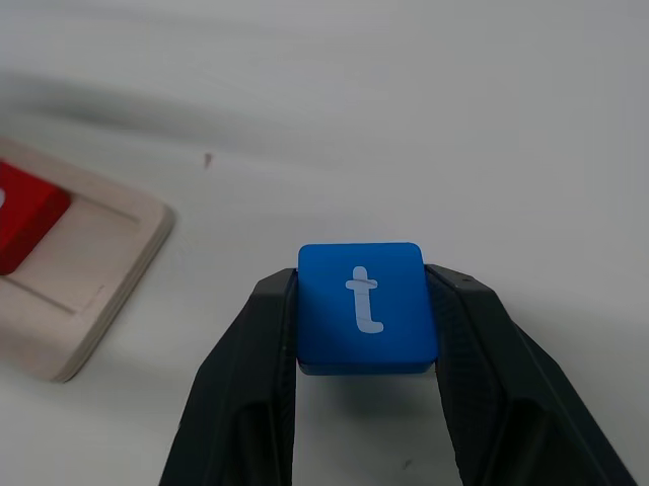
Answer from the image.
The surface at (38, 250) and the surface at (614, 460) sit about 15.7 centimetres from each other.
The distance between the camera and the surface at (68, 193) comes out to 14.1 centimetres.
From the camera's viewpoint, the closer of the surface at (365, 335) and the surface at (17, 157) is the surface at (365, 335).
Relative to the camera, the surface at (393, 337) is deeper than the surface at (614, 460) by 3.3 centimetres.
